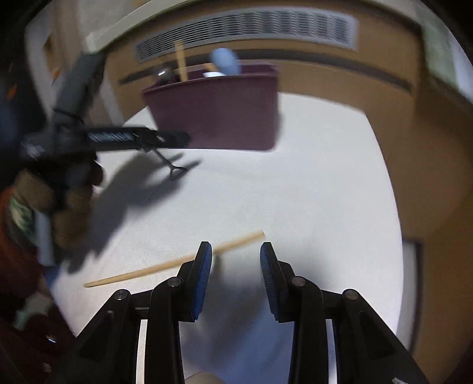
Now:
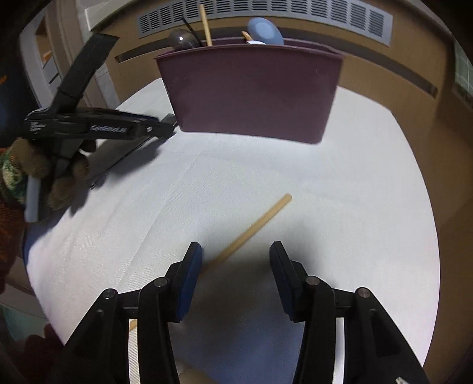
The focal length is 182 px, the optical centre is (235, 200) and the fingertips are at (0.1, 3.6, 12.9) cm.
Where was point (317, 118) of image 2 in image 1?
[263, 128]
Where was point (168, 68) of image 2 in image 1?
[151, 101]
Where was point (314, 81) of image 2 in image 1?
[259, 100]
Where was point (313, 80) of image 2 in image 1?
[258, 99]
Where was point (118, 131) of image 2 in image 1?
[120, 139]
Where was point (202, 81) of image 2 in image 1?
[175, 109]
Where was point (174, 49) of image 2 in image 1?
[155, 83]
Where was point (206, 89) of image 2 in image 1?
[180, 115]
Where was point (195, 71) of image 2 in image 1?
[170, 102]
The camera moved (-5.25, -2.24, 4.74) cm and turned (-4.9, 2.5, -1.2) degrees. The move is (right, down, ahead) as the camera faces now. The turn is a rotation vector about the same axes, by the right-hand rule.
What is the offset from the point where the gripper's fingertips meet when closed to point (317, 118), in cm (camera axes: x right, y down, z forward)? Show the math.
Match in image 1: (263, 128)
Lens distortion: too large to triangulate
Depth ≈ 15.2 cm
Right of the camera ≈ 8.0 cm
Down from the camera ≈ -8.1 cm
Offset = (right, down, depth) - fingertips = (8.0, -8.1, 15.2) - (0.1, 3.6, 12.9) = (7.9, -11.7, 2.3) cm
Between the fingers? no
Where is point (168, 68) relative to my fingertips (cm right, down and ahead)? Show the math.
Match in image 1: (151, 101)
Lens distortion: too large to triangulate
Depth ≈ 13.8 cm
Right of the camera ≈ -6.7 cm
Down from the camera ≈ -13.2 cm
Offset = (right, down, depth) - fingertips = (-6.7, -13.2, 13.8) - (0.1, 3.6, 12.9) = (-6.8, -16.8, 0.9) cm
Between the fingers? no
